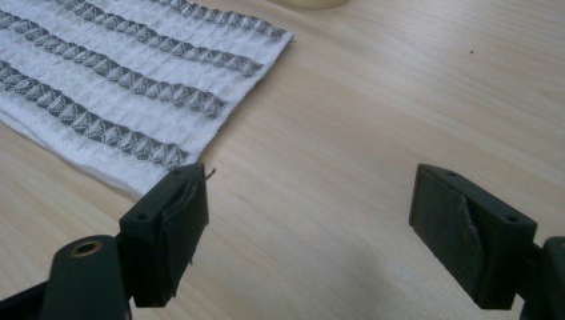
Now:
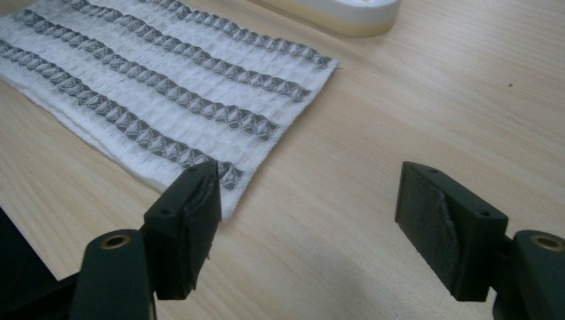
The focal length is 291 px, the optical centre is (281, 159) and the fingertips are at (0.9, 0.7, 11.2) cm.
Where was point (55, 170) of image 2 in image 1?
out of view
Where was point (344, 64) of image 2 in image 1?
[300, 37]
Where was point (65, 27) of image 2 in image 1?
out of view
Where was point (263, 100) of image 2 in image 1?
[211, 77]
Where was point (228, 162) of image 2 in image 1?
[173, 143]
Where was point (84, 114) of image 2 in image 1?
[13, 100]
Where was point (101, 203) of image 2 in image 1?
[31, 195]
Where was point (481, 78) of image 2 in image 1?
[442, 45]
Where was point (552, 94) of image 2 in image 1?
[512, 59]
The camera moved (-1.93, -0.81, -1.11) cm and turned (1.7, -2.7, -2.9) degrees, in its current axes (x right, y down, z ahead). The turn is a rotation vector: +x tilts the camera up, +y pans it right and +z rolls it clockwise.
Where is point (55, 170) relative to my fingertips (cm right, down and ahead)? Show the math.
Match in image 1: out of view, so can't triangulate
Estimated depth ≈ 17.3 cm
Right of the camera ≈ -13.6 cm
Down from the camera ≈ 0.6 cm
Offset = (right, down, depth) - fingertips = (-13.6, 0.6, 17.3) - (0.9, 0.7, 11.2) = (-14.5, -0.1, 6.1) cm
Between the fingers? no
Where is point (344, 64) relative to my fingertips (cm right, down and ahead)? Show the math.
Match in image 1: (300, 37)
Lens distortion: small
Without the rotation = (300, 37) rotated by (-1.7, 2.7, 2.9) degrees = (319, 48)
Parallax in x = 319 - 344 = -25 px
Pixels from centre = 319 - 281 = 38 px
Depth = (focal length · move right - pixels from centre · move ahead) / parallax = (291 · (-1.93) - 38 · (-1.11)) / (-25) = (-561.63 - (-42.18)) / (-25) = -519.45 / (-25) = 20.8 cm
Right of the camera = (x - centre x) · depth / focal length = (344 - 281) · 20.8 / 291 = 4.5 cm
Down from the camera = (y - centre y) · depth / focal length = (64 - 159) · 20.8 / 291 = -6.8 cm
Offset = (right, down, depth) - fingertips = (4.5, -6.8, 20.8) - (0.9, 0.7, 11.2) = (3.6, -7.5, 9.6) cm
Between the fingers? no
